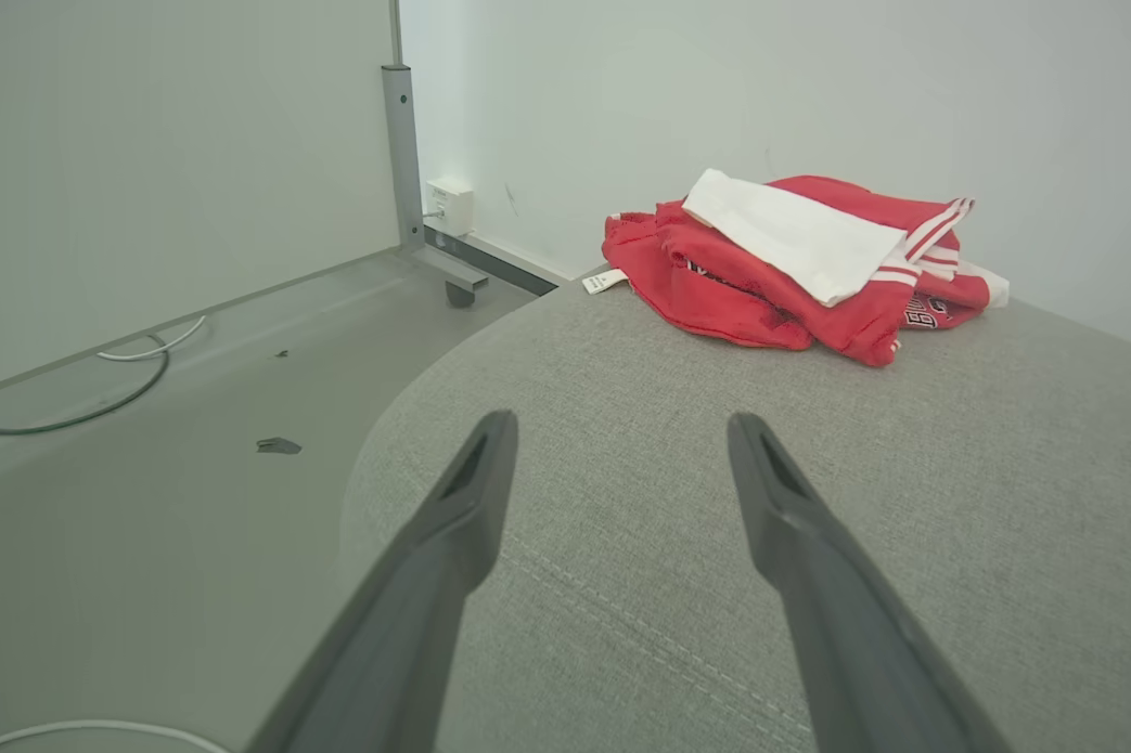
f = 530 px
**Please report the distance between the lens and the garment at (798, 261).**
~32.7 cm

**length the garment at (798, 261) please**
~12.9 cm

